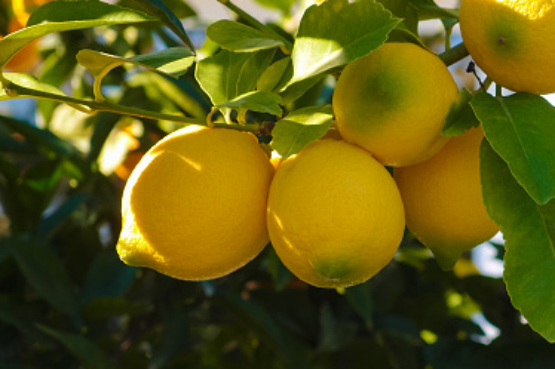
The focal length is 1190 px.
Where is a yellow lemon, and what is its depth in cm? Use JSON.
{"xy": [196, 203], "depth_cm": 52.7}
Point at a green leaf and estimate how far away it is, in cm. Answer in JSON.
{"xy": [551, 251], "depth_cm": 50.1}
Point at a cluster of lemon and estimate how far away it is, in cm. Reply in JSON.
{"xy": [376, 129], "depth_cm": 51.7}
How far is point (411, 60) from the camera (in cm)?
52.5
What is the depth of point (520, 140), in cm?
49.2
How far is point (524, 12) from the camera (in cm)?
50.9
